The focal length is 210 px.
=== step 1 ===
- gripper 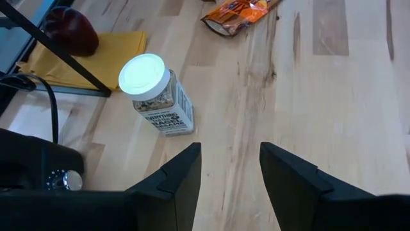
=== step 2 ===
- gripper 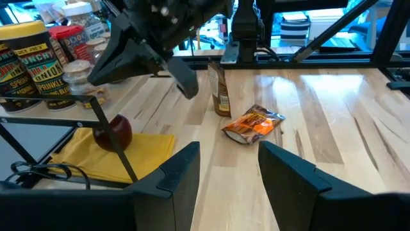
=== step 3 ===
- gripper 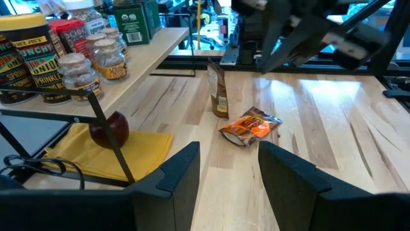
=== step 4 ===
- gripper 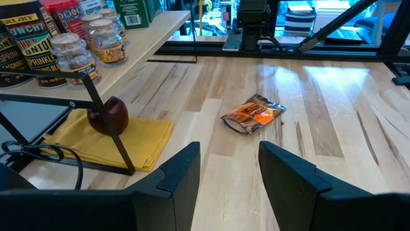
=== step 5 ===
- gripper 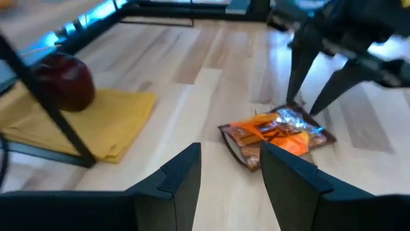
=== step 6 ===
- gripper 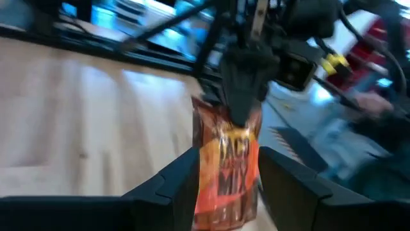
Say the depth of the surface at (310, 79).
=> roughly 23.5 cm
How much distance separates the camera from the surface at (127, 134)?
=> roughly 33.5 cm
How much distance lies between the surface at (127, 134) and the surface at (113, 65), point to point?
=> roughly 20.4 cm
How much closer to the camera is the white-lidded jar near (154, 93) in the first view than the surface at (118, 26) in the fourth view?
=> 16.2 cm
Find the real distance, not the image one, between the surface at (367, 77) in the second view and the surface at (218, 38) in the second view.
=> roughly 278.3 cm
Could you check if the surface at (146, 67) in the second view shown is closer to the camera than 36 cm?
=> yes
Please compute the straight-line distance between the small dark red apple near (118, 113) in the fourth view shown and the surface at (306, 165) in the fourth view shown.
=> roughly 35.6 cm
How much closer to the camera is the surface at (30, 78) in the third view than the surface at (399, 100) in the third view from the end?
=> 14.8 cm
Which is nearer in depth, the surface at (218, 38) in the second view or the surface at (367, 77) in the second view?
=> the surface at (367, 77) in the second view
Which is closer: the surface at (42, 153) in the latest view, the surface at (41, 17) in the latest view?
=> the surface at (42, 153) in the latest view
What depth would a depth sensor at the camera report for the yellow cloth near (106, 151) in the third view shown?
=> roughly 40.4 cm
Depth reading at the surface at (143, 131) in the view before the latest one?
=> roughly 27.3 cm
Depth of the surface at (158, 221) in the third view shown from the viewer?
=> roughly 4.8 cm
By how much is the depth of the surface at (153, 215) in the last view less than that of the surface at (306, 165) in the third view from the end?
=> 3.7 cm
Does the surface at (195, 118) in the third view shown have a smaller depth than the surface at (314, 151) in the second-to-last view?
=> no
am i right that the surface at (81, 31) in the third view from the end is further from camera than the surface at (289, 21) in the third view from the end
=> no
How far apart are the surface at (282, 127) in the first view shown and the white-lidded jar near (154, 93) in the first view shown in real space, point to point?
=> roughly 15.5 cm
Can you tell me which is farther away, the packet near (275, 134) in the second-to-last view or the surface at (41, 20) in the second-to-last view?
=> the packet near (275, 134) in the second-to-last view
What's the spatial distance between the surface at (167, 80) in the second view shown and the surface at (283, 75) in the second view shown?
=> roughly 35.0 cm
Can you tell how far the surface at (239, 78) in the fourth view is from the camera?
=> roughly 55.2 cm
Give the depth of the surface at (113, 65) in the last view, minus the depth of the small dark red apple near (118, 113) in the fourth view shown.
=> 8.5 cm
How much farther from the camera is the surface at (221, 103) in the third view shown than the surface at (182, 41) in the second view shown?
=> 19.3 cm
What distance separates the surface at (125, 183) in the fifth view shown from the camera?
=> roughly 22.1 cm
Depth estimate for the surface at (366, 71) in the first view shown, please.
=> roughly 25.5 cm
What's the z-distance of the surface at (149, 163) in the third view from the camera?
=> roughly 37.4 cm
